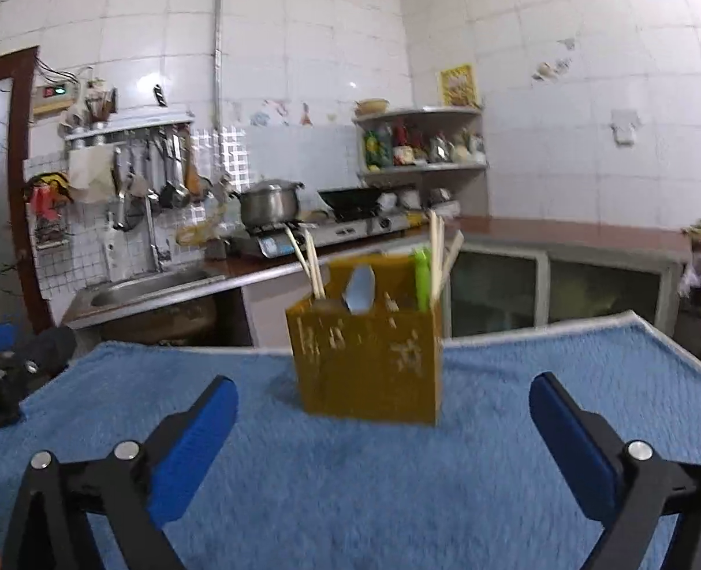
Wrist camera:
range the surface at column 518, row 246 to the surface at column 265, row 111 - 1353 mm
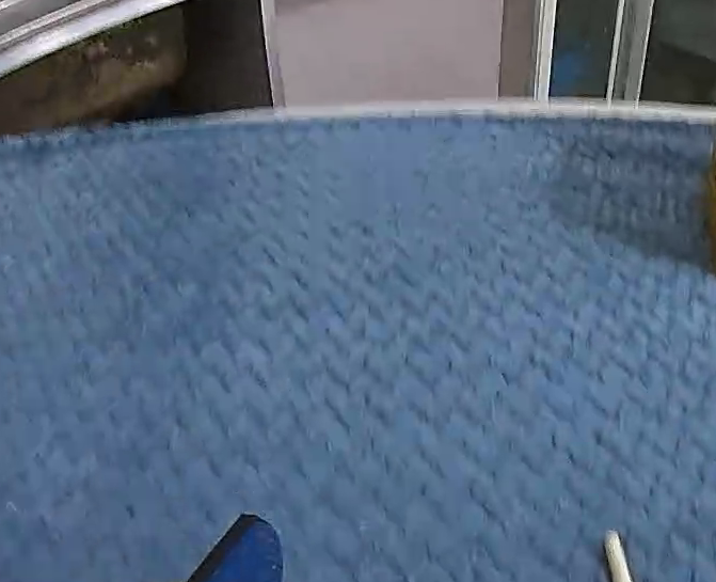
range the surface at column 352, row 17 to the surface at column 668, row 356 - 931 mm
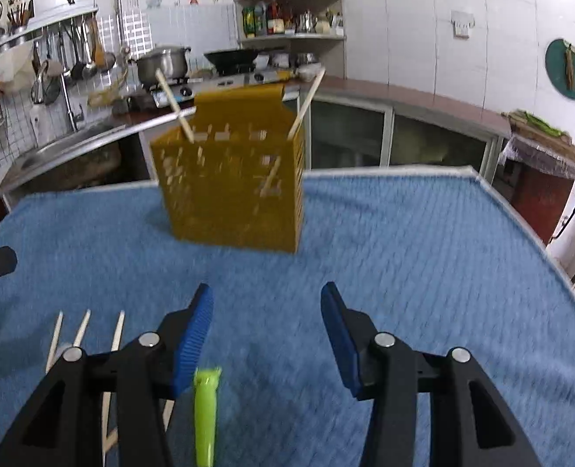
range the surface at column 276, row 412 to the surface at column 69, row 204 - 521 mm
